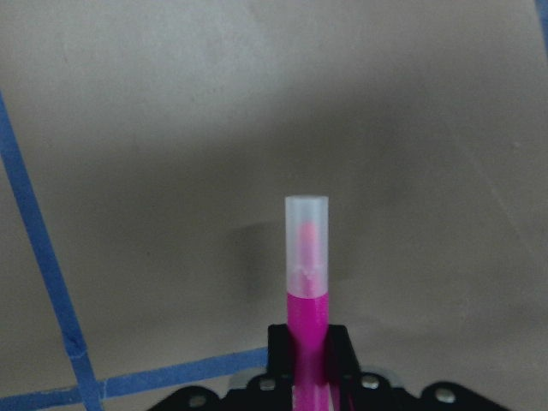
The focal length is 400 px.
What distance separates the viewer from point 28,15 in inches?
6.36

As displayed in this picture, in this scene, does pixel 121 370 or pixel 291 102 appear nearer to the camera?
pixel 291 102

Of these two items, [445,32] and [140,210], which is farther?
[140,210]

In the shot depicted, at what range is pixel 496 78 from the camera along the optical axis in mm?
144

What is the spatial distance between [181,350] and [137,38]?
13.2cm

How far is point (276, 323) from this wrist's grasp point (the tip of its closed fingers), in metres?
0.016

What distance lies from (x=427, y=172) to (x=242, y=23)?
0.299 ft

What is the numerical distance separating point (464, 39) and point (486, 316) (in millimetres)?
106

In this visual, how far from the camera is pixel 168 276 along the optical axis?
0.170 meters

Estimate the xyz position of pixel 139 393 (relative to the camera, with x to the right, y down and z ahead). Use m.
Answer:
(-0.063, 0.086, 0.179)

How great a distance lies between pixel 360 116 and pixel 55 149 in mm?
127

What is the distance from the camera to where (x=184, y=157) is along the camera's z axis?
162mm

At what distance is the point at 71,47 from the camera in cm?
16.1

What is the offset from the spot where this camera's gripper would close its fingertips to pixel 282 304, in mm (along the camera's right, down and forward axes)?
(-10, -17, 5)

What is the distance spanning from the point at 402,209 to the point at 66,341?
0.159m

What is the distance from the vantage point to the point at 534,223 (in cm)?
14.9

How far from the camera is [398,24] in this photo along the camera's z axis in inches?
5.73

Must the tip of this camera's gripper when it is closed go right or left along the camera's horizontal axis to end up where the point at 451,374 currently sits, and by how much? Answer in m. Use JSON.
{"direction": "right", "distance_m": 0.059}

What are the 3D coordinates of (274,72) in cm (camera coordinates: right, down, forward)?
(-0.1, -5.1, 15.3)

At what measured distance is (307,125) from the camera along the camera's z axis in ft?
0.506

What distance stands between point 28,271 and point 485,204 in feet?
0.642

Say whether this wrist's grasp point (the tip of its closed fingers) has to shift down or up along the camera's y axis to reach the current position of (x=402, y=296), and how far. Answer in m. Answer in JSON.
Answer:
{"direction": "up", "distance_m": 0.022}

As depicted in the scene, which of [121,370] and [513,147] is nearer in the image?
[513,147]

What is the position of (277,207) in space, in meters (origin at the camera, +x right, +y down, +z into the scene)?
(0.000, 0.001, 0.160)

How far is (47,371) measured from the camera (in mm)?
183
